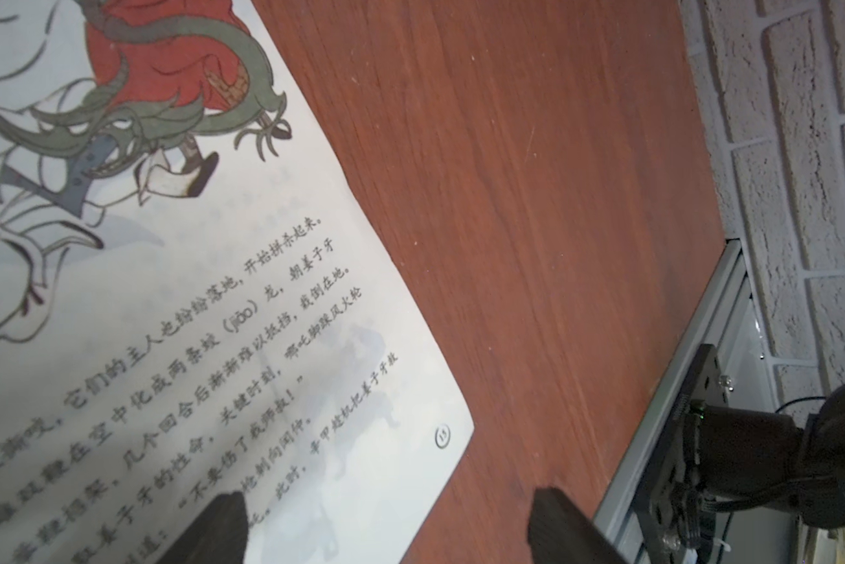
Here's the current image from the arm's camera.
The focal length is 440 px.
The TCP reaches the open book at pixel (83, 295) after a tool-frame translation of 0.072 metres left, 0.034 metres up and 0.023 metres forward.
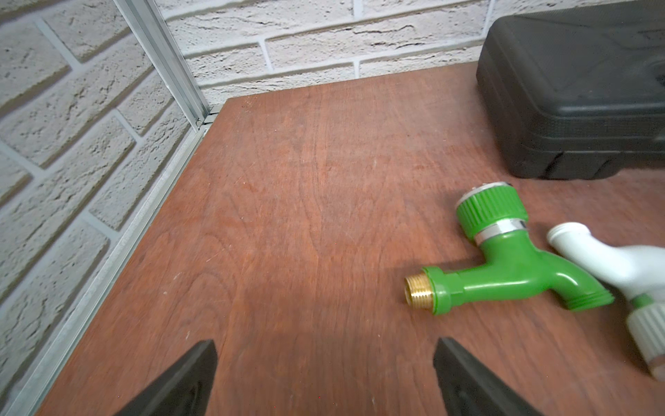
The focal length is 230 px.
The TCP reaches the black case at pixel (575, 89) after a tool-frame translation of 0.179 metres right, 0.086 metres up and 0.125 metres forward.
